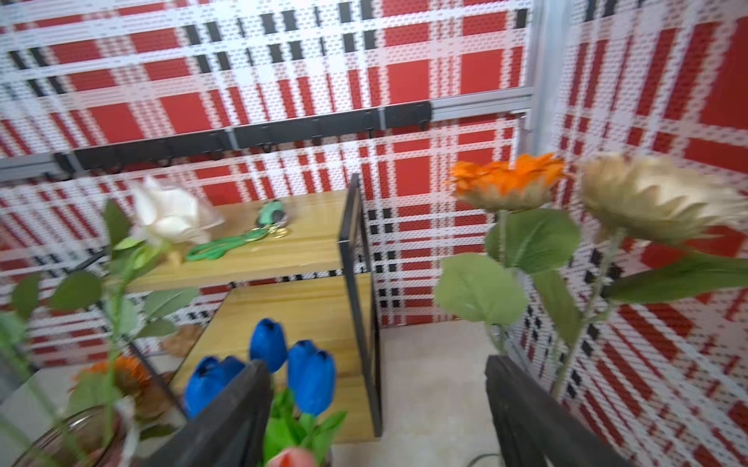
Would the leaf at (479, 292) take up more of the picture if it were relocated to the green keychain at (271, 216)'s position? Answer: no
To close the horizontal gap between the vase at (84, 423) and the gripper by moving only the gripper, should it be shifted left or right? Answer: left
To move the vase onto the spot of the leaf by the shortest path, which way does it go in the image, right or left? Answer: right
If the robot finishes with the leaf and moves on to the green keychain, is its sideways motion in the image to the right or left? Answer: left
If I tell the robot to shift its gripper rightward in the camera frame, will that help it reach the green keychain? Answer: no
